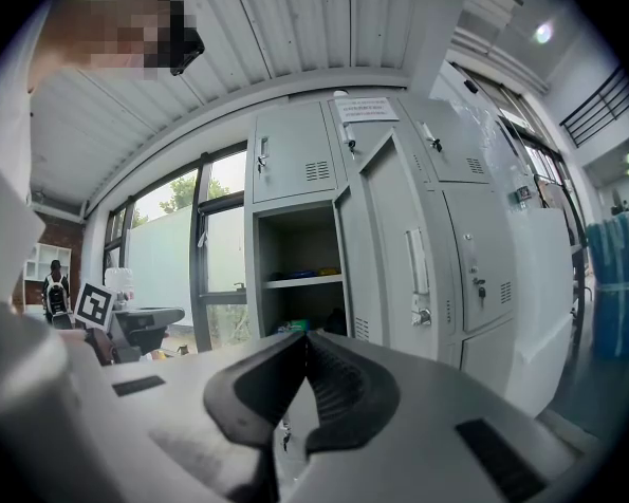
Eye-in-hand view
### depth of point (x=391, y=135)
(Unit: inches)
7.7 inches

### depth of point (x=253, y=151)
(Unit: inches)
19.2 inches

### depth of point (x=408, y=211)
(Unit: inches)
8.2 inches

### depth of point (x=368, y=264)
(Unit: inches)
11.6 inches

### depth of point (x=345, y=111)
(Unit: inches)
18.6 inches

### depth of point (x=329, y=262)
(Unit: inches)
29.4 inches

